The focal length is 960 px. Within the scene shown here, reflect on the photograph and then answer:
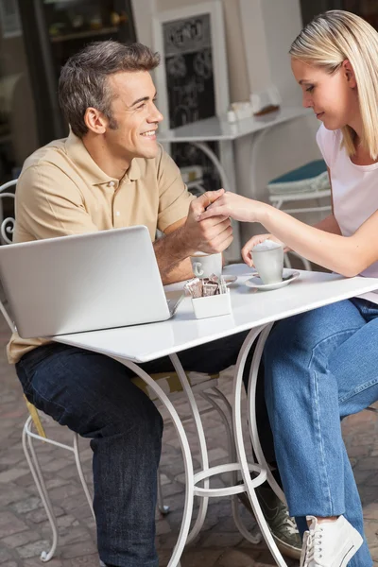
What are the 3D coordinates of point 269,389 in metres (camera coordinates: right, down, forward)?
(0.20, 0.26, 2.32)

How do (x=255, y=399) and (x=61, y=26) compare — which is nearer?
(x=255, y=399)

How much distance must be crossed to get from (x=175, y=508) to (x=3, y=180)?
560cm

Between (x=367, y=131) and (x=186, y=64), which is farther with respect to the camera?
(x=186, y=64)

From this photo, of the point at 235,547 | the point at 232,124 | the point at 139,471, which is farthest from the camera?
the point at 232,124

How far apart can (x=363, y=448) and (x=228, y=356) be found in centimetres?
90

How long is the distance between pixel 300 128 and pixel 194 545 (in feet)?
12.1

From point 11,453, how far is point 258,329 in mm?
1918

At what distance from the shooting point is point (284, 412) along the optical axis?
225 centimetres

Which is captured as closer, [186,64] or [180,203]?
[180,203]

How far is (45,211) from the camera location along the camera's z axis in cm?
255

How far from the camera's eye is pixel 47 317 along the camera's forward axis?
7.39ft

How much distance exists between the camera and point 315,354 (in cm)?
228

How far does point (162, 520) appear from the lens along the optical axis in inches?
120

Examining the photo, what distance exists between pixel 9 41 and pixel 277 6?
2.86 meters

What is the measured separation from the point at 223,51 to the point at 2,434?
293 cm

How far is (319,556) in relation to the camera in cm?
217

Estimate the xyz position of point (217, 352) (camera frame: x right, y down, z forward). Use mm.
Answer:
(80, 191, 2678)

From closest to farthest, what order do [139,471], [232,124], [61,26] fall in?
1. [139,471]
2. [232,124]
3. [61,26]

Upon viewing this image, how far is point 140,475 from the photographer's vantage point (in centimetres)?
235

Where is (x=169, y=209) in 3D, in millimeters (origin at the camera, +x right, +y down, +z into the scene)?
(-58, -221, 2857)

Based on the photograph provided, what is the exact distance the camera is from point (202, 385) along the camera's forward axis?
105 inches

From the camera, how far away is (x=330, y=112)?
8.02 feet
